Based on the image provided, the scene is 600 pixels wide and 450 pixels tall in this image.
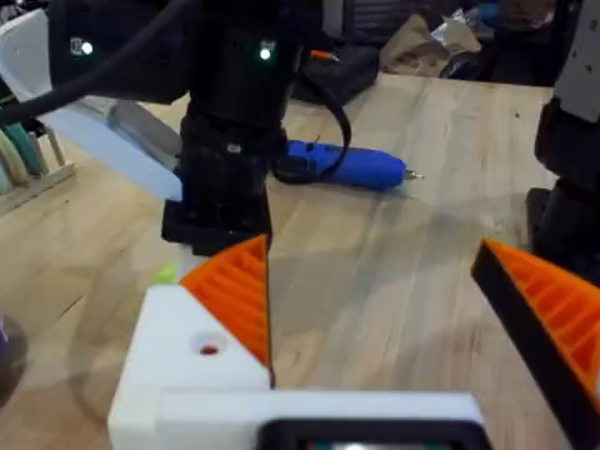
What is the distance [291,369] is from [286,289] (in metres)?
0.089

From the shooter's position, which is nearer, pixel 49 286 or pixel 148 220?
pixel 49 286

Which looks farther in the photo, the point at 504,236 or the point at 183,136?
the point at 504,236

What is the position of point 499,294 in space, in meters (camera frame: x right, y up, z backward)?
(0.067, -0.023, -0.158)

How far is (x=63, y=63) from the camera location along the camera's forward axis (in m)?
0.204

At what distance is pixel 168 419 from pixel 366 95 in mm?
804

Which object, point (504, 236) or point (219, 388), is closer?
point (219, 388)

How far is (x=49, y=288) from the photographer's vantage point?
0.417 meters

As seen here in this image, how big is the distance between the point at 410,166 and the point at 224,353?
543mm

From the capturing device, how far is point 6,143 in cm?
49.4

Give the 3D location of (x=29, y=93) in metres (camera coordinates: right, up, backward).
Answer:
(-0.140, 0.068, -0.227)

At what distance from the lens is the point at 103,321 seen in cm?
38.3

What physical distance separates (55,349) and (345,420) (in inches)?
13.72

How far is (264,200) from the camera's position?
294 mm

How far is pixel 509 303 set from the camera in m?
0.151

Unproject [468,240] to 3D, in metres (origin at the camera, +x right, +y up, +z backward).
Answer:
(0.173, -0.016, -0.485)

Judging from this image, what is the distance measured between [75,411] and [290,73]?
0.898ft

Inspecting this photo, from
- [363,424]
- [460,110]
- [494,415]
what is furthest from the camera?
[460,110]

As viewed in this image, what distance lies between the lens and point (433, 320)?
15.45 inches

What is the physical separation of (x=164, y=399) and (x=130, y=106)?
0.754ft

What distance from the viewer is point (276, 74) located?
237mm

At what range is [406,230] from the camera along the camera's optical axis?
0.499 metres

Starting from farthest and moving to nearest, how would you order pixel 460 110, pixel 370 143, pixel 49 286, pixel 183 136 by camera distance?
pixel 460 110, pixel 370 143, pixel 49 286, pixel 183 136
